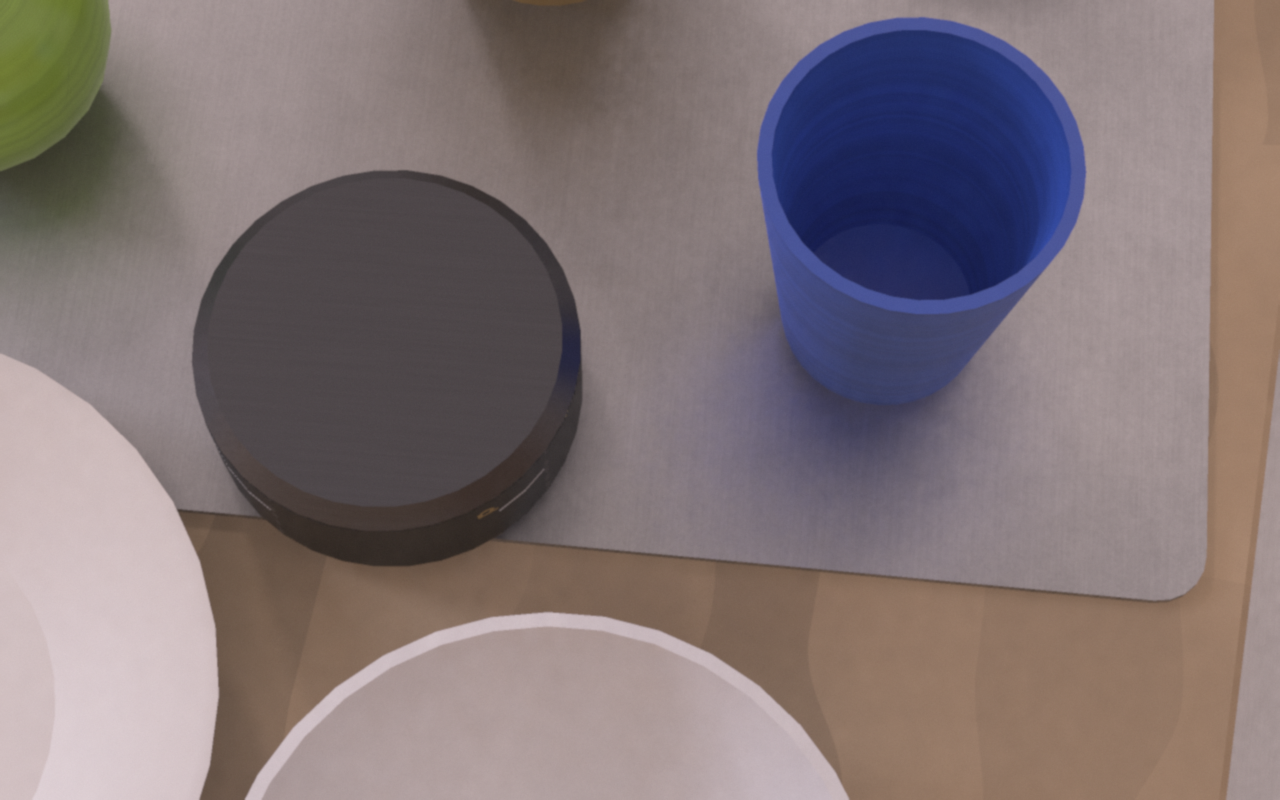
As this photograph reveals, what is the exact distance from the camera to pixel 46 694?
0.531m

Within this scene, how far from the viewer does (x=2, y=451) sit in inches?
21.33

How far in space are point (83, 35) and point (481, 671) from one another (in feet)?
0.555

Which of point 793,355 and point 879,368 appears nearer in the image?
point 879,368

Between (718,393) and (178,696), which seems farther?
(718,393)

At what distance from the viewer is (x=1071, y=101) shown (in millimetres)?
589

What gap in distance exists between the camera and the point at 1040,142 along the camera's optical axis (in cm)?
51.1

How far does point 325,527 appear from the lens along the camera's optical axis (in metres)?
0.520

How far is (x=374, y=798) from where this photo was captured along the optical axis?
0.517 m

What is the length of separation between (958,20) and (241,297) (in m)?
0.191

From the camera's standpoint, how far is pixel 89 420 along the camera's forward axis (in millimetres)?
538

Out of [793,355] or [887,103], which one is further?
[793,355]

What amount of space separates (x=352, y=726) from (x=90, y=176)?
15.8 cm

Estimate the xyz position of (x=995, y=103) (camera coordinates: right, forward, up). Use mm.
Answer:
(76, 518, 63)

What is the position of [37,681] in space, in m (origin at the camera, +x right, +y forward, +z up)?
(-0.132, 0.532, -0.062)

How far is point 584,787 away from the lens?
1.728ft

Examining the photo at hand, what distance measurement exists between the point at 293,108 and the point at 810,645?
0.180m
